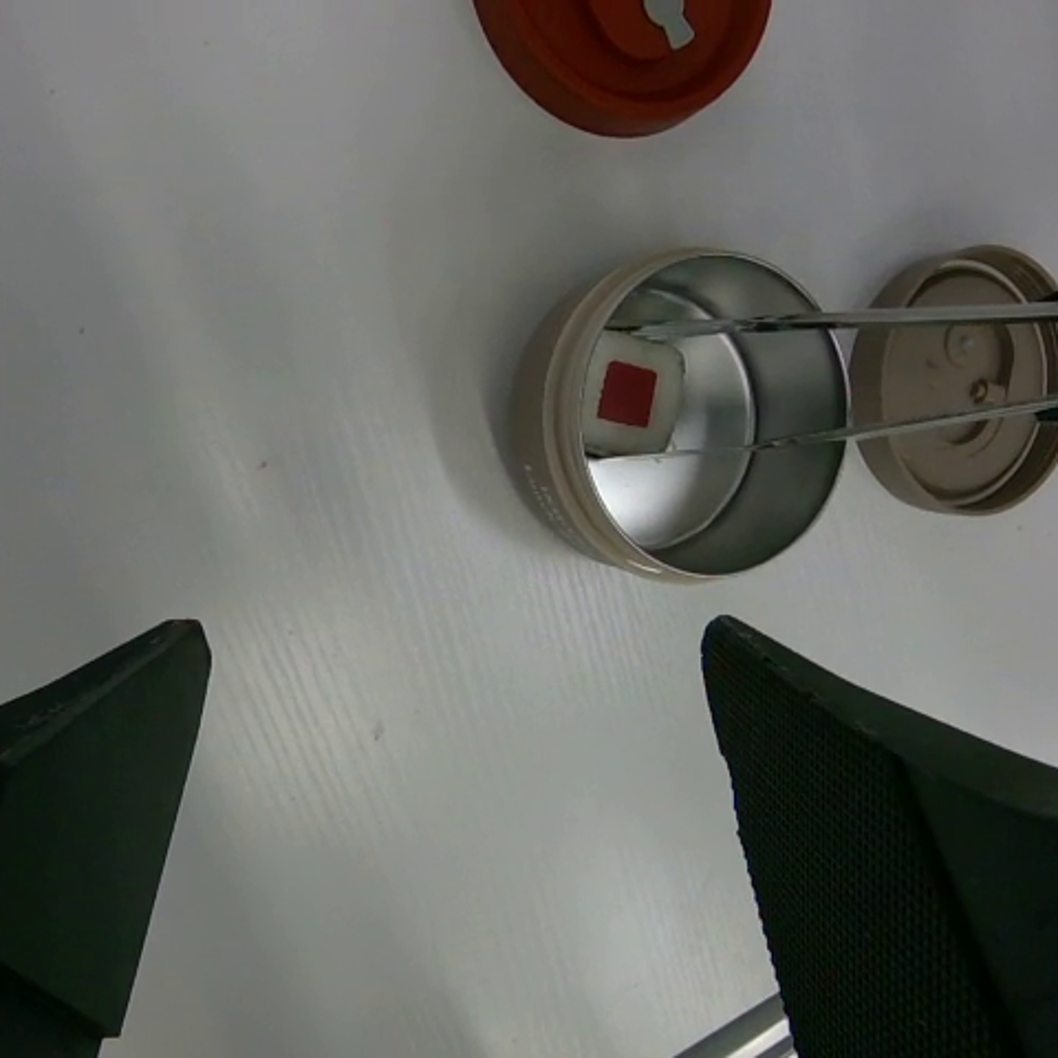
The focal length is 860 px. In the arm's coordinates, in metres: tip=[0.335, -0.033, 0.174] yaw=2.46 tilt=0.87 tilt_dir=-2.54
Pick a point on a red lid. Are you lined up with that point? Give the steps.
Red lid: pixel (622, 67)
Spot straight below the gripper: (310, 566)
Gap right in the image ≈ 0.112 m
Gap up in the image ≈ 0.178 m
Image right, in the arm's axes = (cos(yaw), sin(yaw)) = (cos(2.46), sin(2.46)) = (-0.777, 0.630)
Image up, in the arm's axes = (-sin(yaw), cos(yaw)) = (-0.630, -0.777)
Move = gap right · image right + gap up · image up = 0.112 · (-0.777, 0.630) + 0.178 · (-0.630, -0.777) = (-0.199, -0.068) m
Target = tip + move = (0.335, -0.033) + (-0.199, -0.068) = (0.136, -0.101) m
Distance to move = √((-0.199)² + (-0.068)²) = 0.210 m
Lined up (within 0.02 m)? 0.210 ≥ 0.02, so no
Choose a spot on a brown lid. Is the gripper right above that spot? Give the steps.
Brown lid: pixel (911, 373)
Spot straight below the gripper: (310, 566)
Gap right in the image ≈ 0.260 m
Gap up in the image ≈ 0.075 m
Image right, in the arm's axes = (cos(yaw), sin(yaw)) = (cos(2.46), sin(2.46)) = (-0.777, 0.630)
Image up, in the arm's axes = (-sin(yaw), cos(yaw)) = (-0.630, -0.777)
Move = gap right · image right + gap up · image up = 0.260 · (-0.777, 0.630) + 0.075 · (-0.630, -0.777) = (-0.249, 0.106) m
Target = tip + move = (0.335, -0.033) + (-0.249, 0.106) = (0.086, 0.073) m
Distance to move = √((-0.249)² + 0.106²) = 0.271 m
Lined up (within 0.02 m)? 0.271 ≥ 0.02, so no
